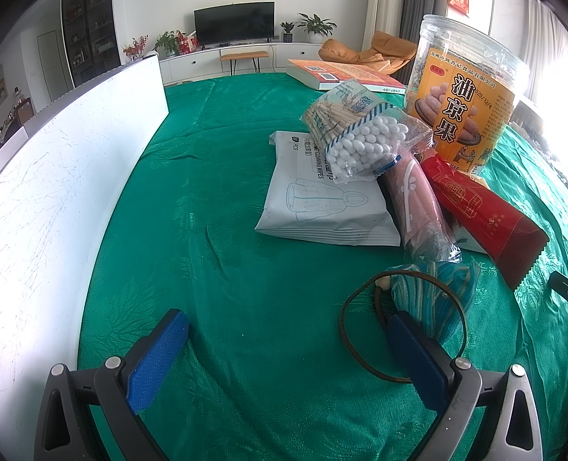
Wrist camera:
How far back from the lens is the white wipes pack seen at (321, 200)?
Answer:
14 centimeters
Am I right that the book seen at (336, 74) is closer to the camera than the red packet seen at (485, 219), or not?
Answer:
No
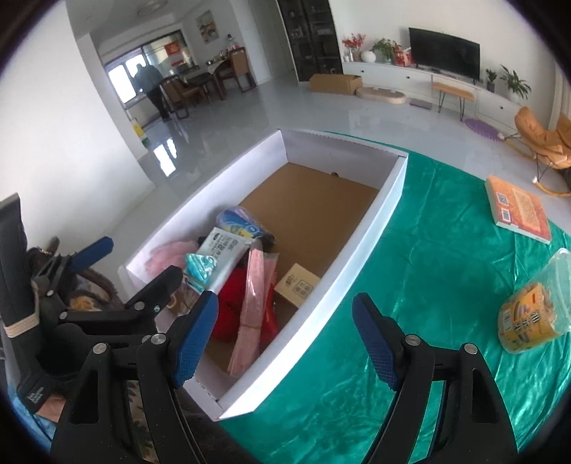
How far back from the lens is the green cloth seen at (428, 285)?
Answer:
28 centimeters
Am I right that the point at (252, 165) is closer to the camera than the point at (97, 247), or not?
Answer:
No
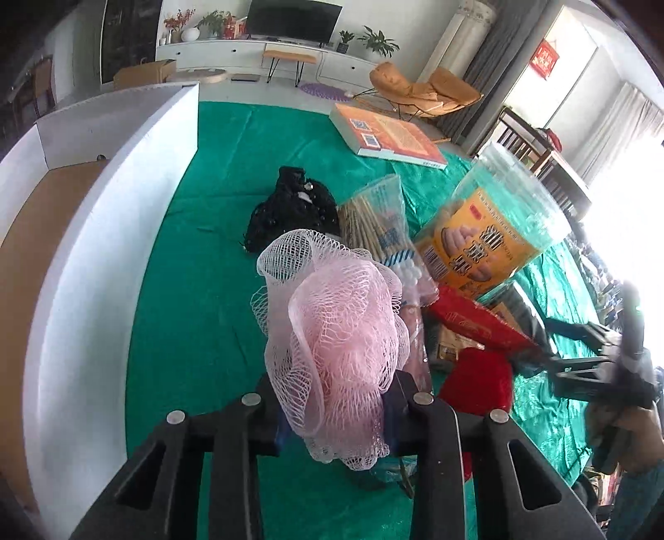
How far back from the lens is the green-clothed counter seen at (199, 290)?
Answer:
20 centimeters
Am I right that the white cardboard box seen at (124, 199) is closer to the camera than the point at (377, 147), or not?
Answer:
Yes
